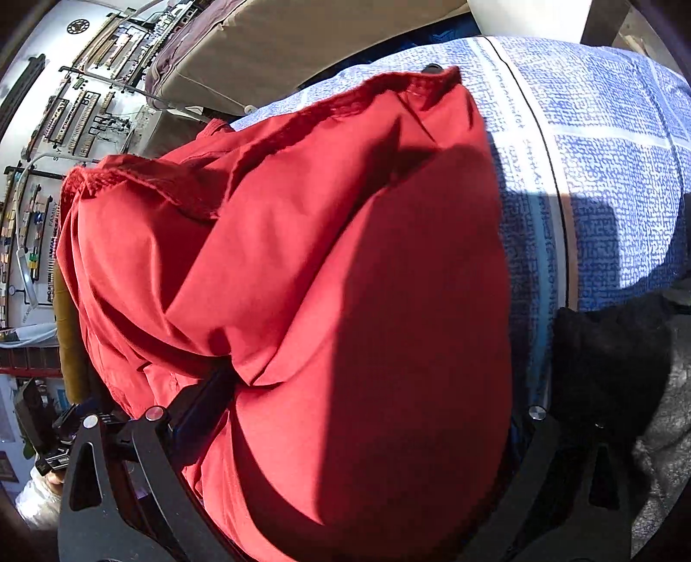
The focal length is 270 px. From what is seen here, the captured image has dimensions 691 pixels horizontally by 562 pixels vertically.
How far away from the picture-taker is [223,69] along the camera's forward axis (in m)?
0.68

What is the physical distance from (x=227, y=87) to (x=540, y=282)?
1.18 m

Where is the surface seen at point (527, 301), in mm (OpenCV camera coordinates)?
(101, 11, 122)

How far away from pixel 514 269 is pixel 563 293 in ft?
0.11

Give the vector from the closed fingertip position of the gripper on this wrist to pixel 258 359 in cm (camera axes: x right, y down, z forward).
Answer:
(-3.4, -0.7, -3.4)

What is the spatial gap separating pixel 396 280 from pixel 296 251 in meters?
0.03

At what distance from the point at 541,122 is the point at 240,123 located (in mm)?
280

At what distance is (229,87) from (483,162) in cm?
113.2

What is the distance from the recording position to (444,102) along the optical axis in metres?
0.12

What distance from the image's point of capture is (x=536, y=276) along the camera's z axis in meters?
0.12

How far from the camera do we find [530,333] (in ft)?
0.40

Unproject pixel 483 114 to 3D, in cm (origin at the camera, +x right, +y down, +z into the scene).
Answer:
(8.6, -10.4, 12.4)

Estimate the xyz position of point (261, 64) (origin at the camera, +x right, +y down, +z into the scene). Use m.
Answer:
(-0.312, -0.809, 0.702)

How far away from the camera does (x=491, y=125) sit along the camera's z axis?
12.2cm

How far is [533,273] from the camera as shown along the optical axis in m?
0.12

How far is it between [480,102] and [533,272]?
0.11 meters

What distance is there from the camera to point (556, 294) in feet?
0.37

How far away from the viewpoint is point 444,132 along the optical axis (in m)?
0.11

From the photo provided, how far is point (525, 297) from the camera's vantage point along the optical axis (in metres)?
0.12
